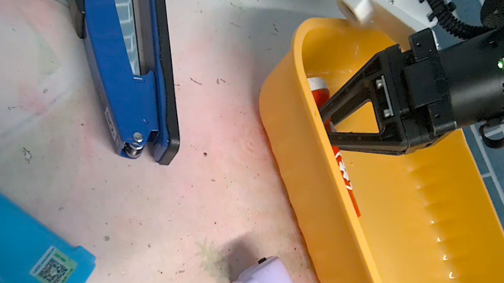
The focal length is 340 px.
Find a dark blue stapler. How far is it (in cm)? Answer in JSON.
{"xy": [128, 51], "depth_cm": 21.4}
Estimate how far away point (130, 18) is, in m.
0.22
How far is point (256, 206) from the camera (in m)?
0.27
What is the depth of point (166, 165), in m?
0.24
